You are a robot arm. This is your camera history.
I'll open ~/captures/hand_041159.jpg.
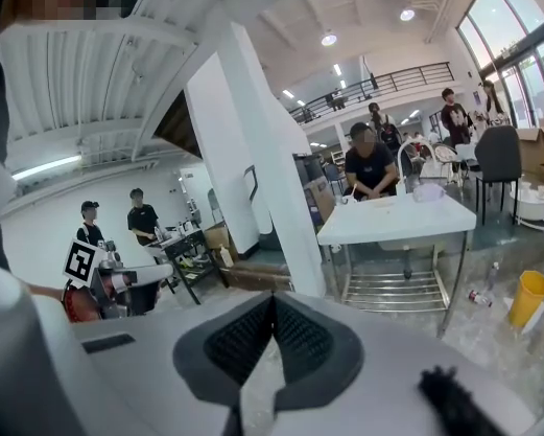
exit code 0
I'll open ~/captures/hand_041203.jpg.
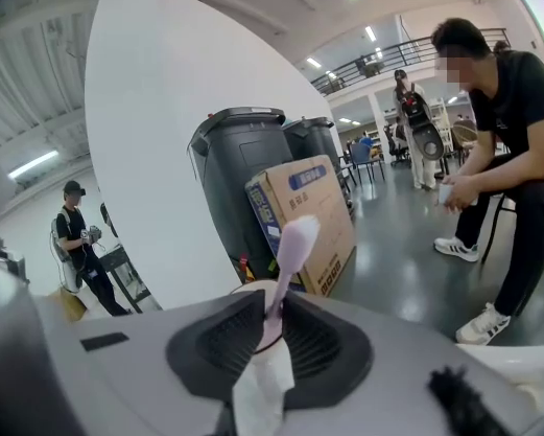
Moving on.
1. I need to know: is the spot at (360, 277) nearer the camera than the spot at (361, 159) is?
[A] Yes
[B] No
[A] Yes
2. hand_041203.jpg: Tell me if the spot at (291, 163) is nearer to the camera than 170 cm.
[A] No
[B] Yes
[B] Yes
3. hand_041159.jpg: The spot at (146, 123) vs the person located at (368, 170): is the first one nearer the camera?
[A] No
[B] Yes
[A] No
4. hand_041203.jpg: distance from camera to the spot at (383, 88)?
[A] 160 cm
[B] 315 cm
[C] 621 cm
[B] 315 cm
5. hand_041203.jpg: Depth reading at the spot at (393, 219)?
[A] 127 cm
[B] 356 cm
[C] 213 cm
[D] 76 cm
[A] 127 cm
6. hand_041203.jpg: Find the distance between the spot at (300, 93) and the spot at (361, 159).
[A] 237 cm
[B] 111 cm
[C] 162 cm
[C] 162 cm
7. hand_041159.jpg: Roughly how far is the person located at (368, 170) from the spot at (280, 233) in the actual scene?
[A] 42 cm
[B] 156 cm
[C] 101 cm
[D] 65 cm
[C] 101 cm
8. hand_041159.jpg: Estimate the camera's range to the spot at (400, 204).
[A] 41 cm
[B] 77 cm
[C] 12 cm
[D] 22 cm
[B] 77 cm
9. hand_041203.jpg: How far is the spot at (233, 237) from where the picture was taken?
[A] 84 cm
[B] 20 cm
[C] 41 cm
[A] 84 cm
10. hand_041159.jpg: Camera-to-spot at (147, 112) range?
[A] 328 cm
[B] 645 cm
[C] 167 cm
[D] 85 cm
[C] 167 cm
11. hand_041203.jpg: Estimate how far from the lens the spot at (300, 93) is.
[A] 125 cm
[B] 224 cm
[B] 224 cm
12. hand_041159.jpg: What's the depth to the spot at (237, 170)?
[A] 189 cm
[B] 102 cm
[A] 189 cm
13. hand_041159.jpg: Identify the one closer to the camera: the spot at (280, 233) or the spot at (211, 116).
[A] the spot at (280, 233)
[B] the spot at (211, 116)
[A] the spot at (280, 233)
